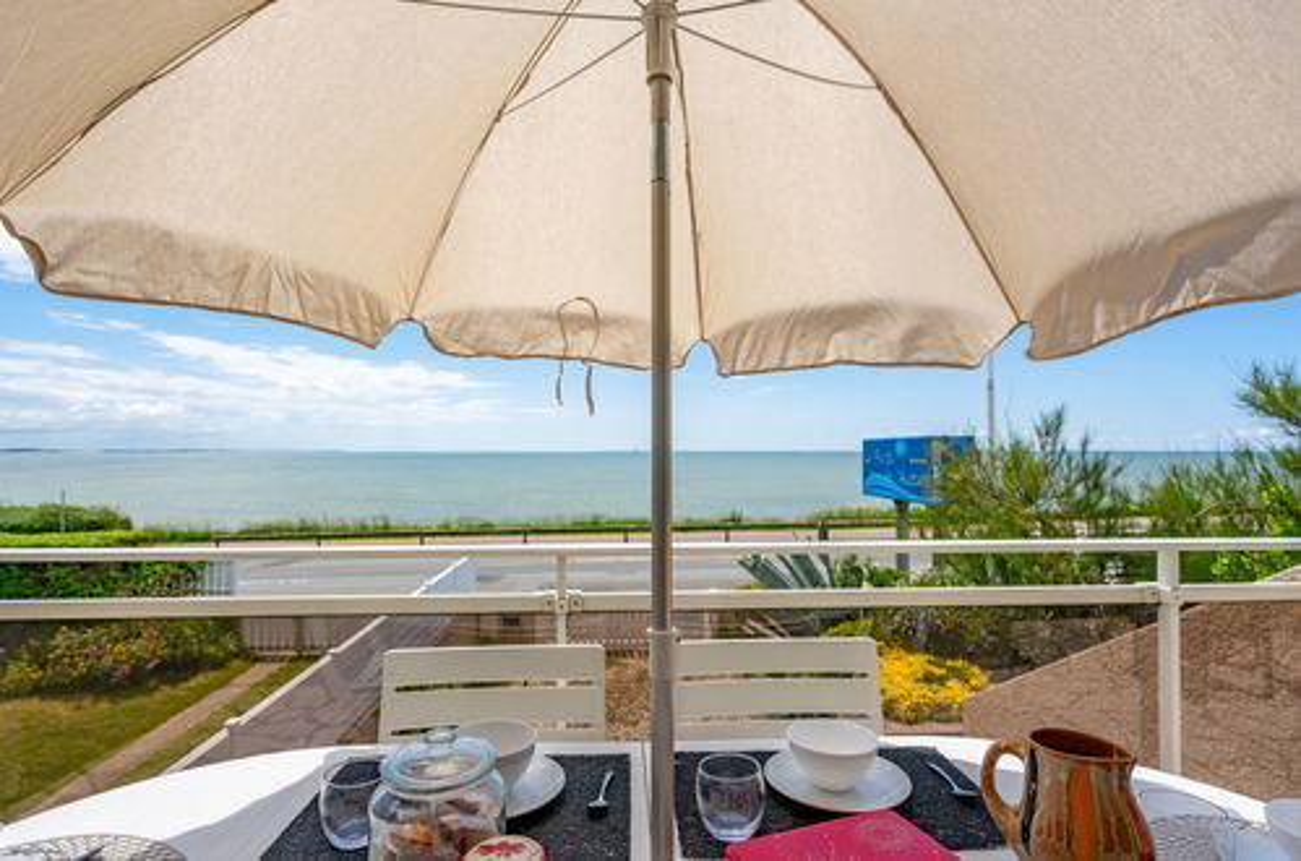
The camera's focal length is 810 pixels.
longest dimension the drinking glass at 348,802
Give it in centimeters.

11.4

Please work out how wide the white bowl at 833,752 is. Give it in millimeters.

119

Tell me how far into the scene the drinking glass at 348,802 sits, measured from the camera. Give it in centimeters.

100.6

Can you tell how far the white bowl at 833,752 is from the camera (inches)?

43.8

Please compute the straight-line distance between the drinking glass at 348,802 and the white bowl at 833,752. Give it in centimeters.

63.3

